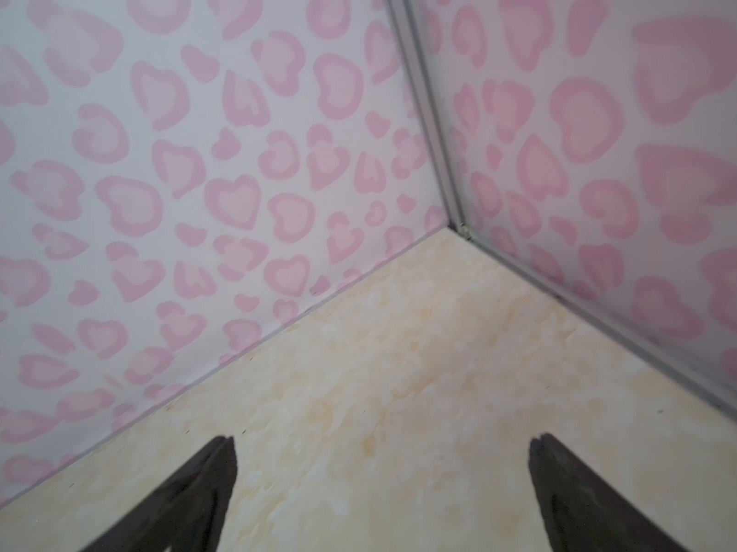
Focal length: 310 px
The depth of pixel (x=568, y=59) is 25.4 centimeters.
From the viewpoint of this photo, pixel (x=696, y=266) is 24.0 centimeters away.
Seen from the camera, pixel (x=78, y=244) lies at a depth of 40.4 centimeters.
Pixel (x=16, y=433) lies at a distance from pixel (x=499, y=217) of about 77.5 centimeters.
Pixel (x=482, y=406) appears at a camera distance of 28.2 centimeters.
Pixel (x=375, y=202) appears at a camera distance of 49.8 centimeters.
